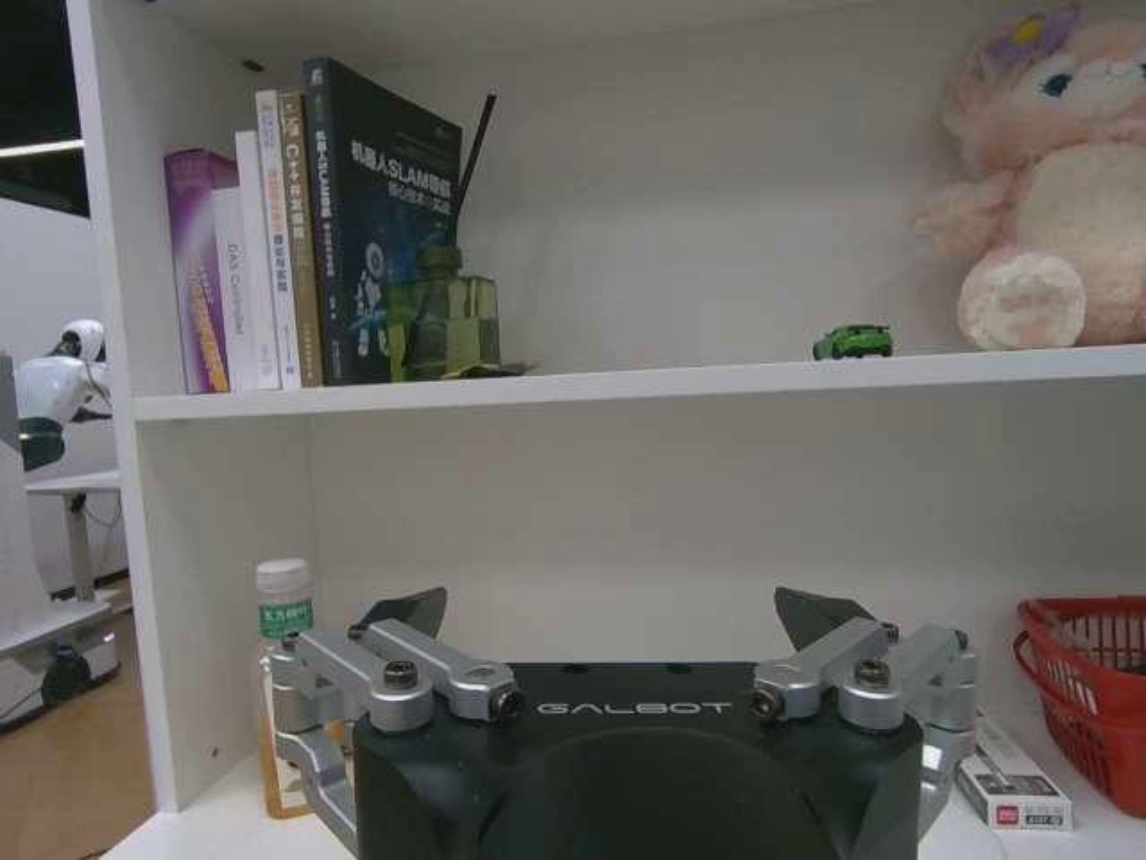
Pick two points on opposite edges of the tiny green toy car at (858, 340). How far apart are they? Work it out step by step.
True size ≈ 5.6 cm
Opposite edges: (816, 344), (891, 338)
Apparent size = √((891 - 816)² + (344 - 338)²) = 75 px
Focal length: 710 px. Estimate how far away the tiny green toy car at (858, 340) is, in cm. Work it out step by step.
Distance from the camera = focal length · true size / apparent size = 710 · 5.6 / 75 = 53.0 cm
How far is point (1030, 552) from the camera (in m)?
0.66
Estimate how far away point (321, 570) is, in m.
0.80
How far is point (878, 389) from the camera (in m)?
0.67
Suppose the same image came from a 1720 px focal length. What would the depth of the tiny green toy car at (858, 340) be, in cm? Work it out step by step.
Distance from the camera = focal length · true size / apparent size = 1720 · 5.6 / 75 = 128.4 cm
